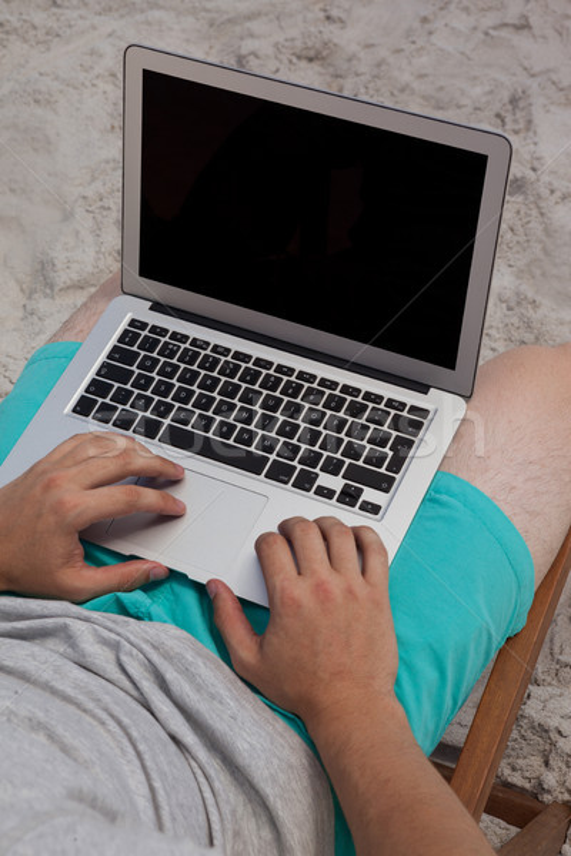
<question>Need depth of the laptop screen located at (307, 217) from the camera.</question>
<answer>45.6 inches</answer>
<question>what is distance of the screen bezel to the camera</question>
<answer>43.3 inches</answer>
<question>Can you tell how far the laptop keyboard is from the camera?</question>
<answer>46.4 inches</answer>
<question>Based on this photo, what's the distance between the laptop screen located at (307, 217) and the screen bezel located at (343, 111)?</question>
<answer>3.9 inches</answer>
<question>How far into the scene is the keyboard key located at (214, 448), counting from the camera?</question>
<answer>45.8 inches</answer>
<question>What's the length of the vector from the keyboard key located at (214, 448) to the laptop keyboard located at (256, 415)?</question>
<answer>1.8 inches</answer>
<question>From the spot at pixel (153, 435), how far is the laptop hinge located at (291, 348)?</question>
<answer>5.8 inches</answer>
